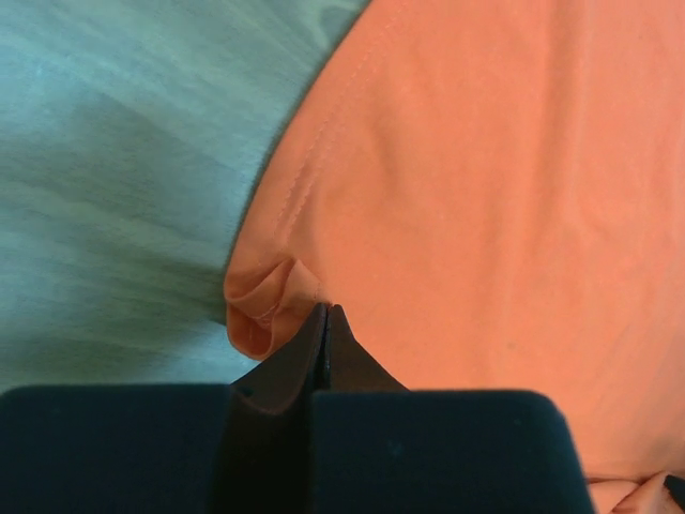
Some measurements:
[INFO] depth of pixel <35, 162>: 11.7 cm
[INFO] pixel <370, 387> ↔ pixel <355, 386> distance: 0.3 cm
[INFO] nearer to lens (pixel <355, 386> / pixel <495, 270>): Pixel <355, 386>
